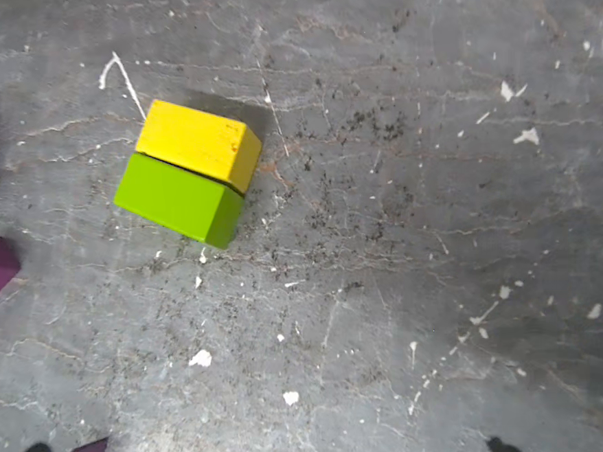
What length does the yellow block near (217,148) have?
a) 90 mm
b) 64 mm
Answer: b
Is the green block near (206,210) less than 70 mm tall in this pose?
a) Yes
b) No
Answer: a
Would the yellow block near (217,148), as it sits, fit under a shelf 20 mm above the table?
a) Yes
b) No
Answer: b
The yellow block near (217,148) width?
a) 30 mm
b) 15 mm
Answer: a
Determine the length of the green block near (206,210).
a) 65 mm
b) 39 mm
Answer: a
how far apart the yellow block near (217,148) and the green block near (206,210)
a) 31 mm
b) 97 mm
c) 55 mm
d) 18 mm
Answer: a
